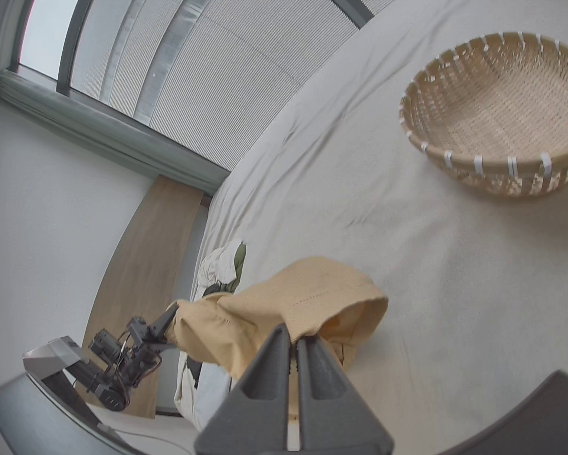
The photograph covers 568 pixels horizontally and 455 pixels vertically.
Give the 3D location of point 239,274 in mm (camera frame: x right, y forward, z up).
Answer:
(-143, 602, -149)

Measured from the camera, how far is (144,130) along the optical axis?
110.4 cm

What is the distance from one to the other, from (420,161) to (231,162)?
1393mm

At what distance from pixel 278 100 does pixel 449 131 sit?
114.9cm

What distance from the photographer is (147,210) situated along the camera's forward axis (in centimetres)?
113.3

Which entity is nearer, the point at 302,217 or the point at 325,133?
the point at 302,217

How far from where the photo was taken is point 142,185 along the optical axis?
1261mm

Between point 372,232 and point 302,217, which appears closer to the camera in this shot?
point 372,232

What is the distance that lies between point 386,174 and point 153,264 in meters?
1.20

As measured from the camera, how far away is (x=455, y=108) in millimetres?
202

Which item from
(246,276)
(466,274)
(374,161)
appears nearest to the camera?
(466,274)

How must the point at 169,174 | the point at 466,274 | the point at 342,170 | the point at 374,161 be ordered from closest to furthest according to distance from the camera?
the point at 466,274 → the point at 374,161 → the point at 342,170 → the point at 169,174

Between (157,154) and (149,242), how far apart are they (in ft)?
2.01

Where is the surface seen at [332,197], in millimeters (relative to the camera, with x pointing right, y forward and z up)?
(99, 383, 61)

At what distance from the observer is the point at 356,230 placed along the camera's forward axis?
1.004 ft

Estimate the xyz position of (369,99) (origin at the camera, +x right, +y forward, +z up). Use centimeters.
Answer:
(21.1, 39.7, 31.9)

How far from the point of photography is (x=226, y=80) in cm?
98.8

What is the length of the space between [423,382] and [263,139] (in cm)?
112.0

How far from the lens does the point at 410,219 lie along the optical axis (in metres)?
0.23

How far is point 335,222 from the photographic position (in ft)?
1.16

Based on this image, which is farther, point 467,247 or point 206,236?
point 206,236

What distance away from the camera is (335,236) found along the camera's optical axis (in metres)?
0.34

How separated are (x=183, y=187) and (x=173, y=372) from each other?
123.6 centimetres
